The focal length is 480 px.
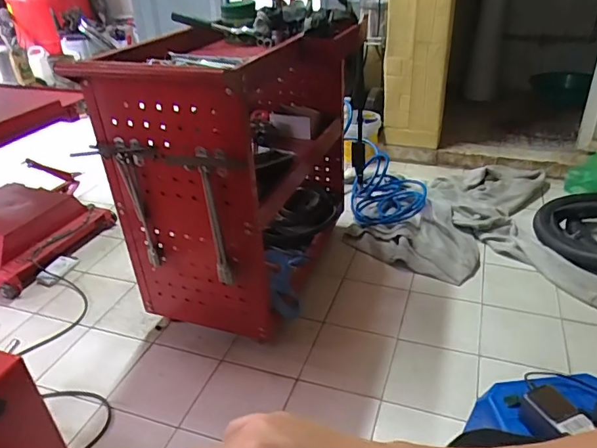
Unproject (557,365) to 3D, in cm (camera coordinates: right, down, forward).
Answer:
(63.2, 34.5, 115.6)

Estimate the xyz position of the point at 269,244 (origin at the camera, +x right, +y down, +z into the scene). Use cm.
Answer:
(-9.0, 6.2, 148.8)

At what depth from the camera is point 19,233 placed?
1591mm

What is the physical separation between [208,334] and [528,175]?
5.025ft

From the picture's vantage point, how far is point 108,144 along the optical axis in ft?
3.438

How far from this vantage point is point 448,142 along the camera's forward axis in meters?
2.304

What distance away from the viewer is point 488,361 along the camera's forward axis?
1.178 metres

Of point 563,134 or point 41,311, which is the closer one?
point 41,311

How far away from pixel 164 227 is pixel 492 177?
149.5 cm

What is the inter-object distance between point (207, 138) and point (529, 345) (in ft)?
3.105

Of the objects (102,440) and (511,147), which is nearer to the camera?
(102,440)

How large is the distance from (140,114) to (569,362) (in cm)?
114.8

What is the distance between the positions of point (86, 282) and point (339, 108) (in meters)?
1.059

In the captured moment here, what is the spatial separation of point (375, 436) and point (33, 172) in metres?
1.797

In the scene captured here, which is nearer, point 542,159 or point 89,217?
point 89,217

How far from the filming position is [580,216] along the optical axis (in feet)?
5.492

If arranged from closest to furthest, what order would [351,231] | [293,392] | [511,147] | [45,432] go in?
[45,432] < [293,392] < [351,231] < [511,147]

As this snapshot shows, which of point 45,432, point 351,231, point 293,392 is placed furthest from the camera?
point 351,231

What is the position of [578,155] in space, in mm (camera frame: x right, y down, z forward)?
(1201, -295, 2016)

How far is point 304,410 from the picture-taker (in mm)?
1095

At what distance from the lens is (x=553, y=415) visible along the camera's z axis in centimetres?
68.0

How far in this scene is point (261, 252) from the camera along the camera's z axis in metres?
1.077

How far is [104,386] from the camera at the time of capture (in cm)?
116.9
